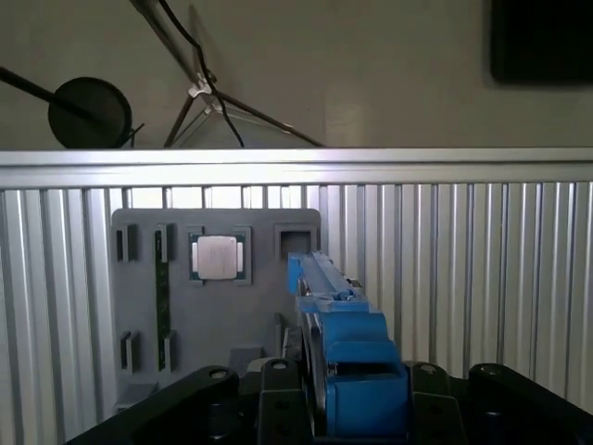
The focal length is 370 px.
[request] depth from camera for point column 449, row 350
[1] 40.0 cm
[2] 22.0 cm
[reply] [1]
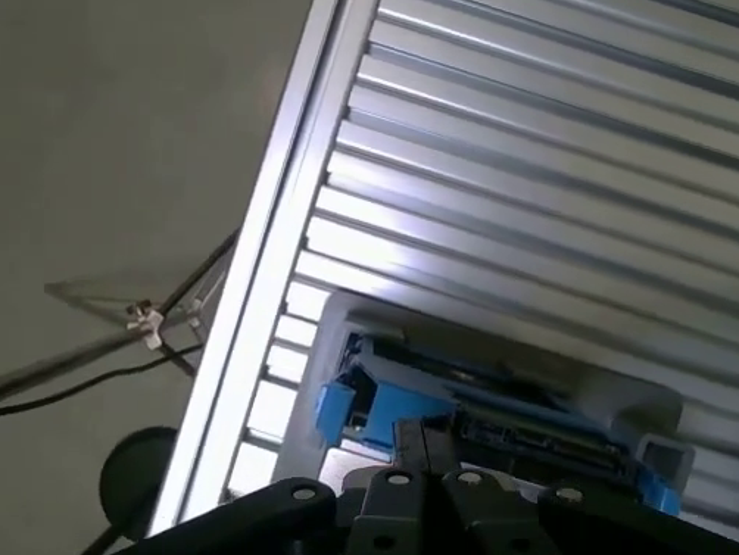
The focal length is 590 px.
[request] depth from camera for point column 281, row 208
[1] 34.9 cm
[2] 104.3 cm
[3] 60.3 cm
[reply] [1]
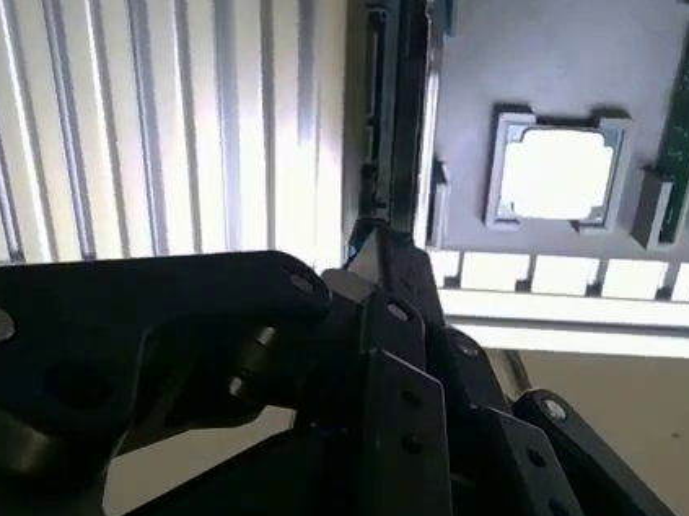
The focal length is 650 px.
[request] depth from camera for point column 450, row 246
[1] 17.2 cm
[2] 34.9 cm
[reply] [2]
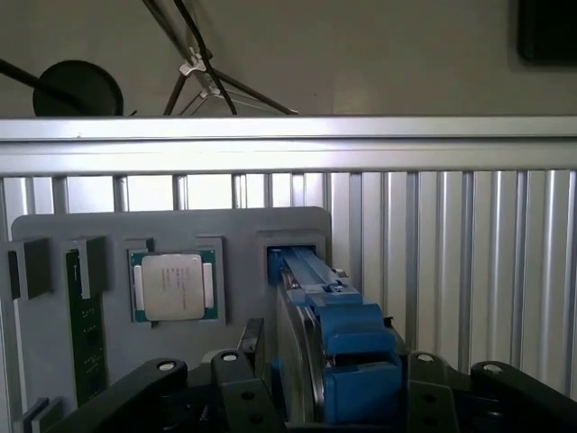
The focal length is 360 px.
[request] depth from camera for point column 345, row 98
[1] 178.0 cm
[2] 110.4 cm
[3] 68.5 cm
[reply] [2]
